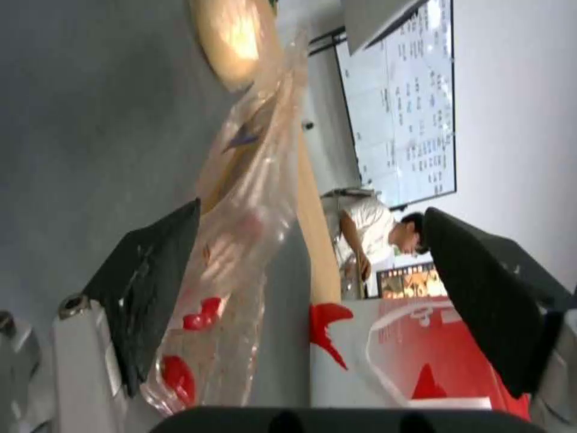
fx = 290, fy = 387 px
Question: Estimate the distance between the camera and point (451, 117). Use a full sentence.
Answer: The photo places point (451, 117) at a depth of 2754 mm.

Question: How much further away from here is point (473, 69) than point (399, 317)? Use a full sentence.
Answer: In this image, point (473, 69) is behind point (399, 317) by roughly 2106 mm.

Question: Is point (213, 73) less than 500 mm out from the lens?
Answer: yes

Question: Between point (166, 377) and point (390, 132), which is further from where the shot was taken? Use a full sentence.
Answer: In terms of distance to the camera, between point (390, 132) and point (166, 377) the larger belongs to point (390, 132).

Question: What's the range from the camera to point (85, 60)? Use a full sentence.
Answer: The z-distance from the camera to point (85, 60) is 168 mm.

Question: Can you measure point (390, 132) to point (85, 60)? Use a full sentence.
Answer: The direct distance between point (390, 132) and point (85, 60) works out to 3146 mm.

